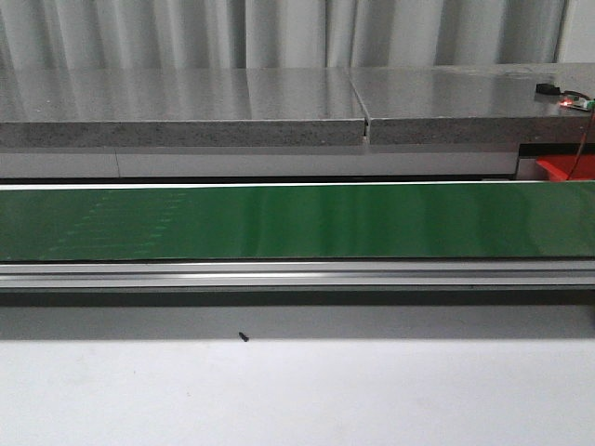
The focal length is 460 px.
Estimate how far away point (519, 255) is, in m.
0.336
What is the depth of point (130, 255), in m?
0.345
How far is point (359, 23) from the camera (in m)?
1.180
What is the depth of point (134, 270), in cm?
34.9
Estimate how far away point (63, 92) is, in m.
1.381
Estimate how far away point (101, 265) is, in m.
0.346
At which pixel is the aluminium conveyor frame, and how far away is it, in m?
(438, 273), 0.345 m
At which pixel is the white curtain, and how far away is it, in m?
(35, 34), 1.271 m
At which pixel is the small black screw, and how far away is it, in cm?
(245, 338), 36.1 cm
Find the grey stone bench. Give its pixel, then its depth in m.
(448, 121), 0.634 m
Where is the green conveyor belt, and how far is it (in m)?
(532, 219), 0.388 m
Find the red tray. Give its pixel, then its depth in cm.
(558, 164), 66.1 cm
